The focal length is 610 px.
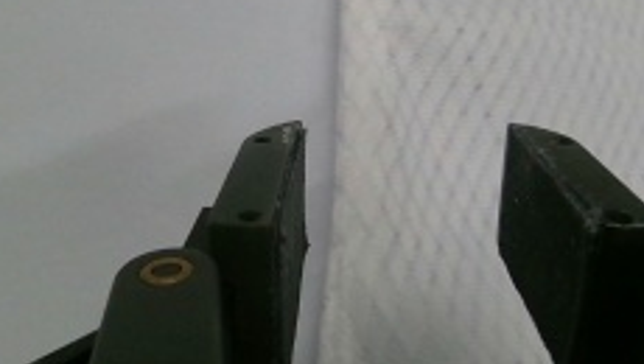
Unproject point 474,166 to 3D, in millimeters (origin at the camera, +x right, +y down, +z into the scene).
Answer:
(39, -4, 153)

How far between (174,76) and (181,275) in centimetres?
7.6

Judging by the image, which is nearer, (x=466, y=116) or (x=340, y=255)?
(x=340, y=255)

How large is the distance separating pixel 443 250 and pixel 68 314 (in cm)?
8.1

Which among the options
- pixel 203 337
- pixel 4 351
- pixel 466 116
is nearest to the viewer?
pixel 203 337

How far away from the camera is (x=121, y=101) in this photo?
0.431ft

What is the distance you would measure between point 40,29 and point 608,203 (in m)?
0.118

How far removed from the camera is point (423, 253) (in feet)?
0.465

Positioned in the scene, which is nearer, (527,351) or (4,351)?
(4,351)

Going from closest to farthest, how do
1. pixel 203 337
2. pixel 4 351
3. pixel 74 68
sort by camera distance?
pixel 203 337 < pixel 4 351 < pixel 74 68

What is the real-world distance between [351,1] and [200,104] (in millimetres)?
51

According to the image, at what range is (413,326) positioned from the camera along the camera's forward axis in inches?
5.33

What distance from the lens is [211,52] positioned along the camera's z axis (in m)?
0.141

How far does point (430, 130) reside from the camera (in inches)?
6.00

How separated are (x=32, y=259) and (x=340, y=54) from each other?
8.3 centimetres

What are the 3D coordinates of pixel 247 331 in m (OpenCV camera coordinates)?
(-0.009, 0.019, 0.078)

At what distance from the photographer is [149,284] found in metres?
0.070

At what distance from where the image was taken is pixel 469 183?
0.494 ft

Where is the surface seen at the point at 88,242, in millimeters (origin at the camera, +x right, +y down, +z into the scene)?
(-45, 12, 120)

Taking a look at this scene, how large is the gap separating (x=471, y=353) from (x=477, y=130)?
5.6cm

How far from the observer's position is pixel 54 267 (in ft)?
0.385

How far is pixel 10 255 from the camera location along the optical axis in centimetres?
11.6
